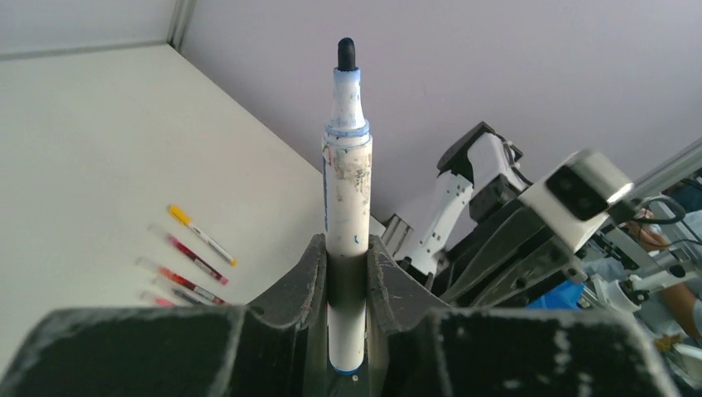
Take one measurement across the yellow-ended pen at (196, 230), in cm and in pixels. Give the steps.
Actual size ≈ 14.3 cm
Edges: (169, 206), (234, 264)
Size in the image = √((234 − 169)² + (264 − 206)²) = 87 px
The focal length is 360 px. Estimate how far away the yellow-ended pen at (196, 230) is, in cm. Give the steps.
Distance from the camera = focal length × actual size / size in the image = 360 × 14.3 / 87 = 59.2 cm
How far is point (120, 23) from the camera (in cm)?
76.2
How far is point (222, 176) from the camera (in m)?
0.69
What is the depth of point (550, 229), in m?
0.26
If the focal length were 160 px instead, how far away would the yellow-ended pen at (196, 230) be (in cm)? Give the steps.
Distance from the camera = focal length × actual size / size in the image = 160 × 14.3 / 87 = 26.3 cm
